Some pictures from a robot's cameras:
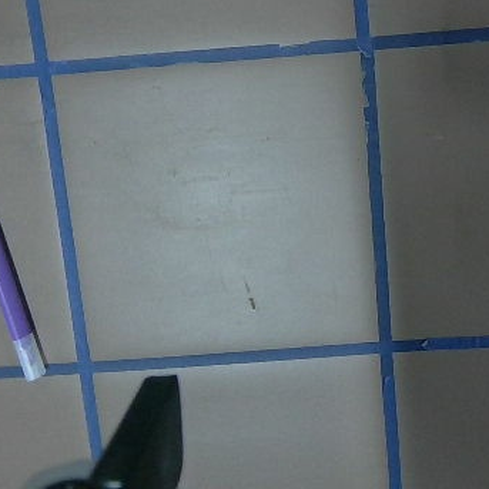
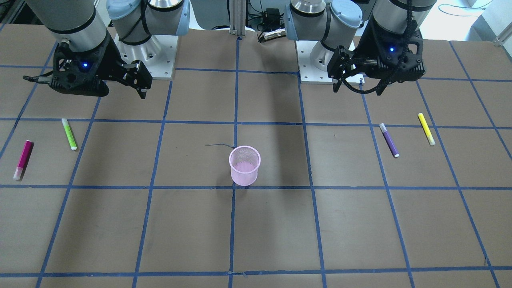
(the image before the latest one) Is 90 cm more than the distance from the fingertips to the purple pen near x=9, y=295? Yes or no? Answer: yes
